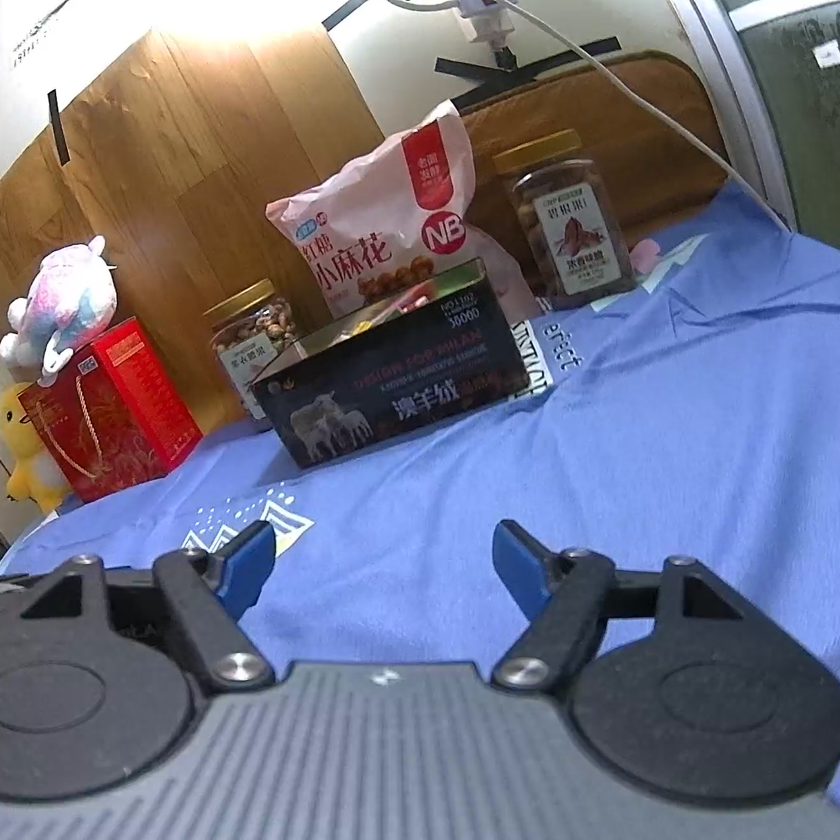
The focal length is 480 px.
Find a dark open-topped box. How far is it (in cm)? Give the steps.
Position in the image: (395, 387)
Opposite edges: (268, 422), (508, 321)
Size in the image = sqrt((508 - 268)**2 + (422 - 321)**2) = 260 px
Physical size ~ 20.3 cm
Distance from the camera = focal length * physical size / size in the image = 480 * 20.3 / 260 = 37.5 cm
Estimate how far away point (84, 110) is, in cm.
47.8
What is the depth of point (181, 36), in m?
0.426
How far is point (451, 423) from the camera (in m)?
0.348
